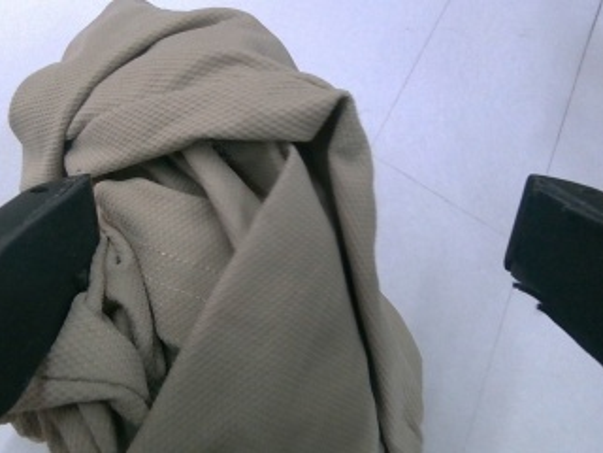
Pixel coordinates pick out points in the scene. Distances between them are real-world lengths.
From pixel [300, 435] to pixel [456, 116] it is 20.8 centimeters.
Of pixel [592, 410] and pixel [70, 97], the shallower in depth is pixel [70, 97].
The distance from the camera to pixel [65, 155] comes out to 9.4 centimeters.
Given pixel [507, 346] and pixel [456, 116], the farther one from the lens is pixel [456, 116].
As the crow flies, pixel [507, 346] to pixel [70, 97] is 20.0 centimeters.
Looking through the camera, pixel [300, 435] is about 7.5 centimeters away.
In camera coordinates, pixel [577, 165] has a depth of 24.4 centimeters.
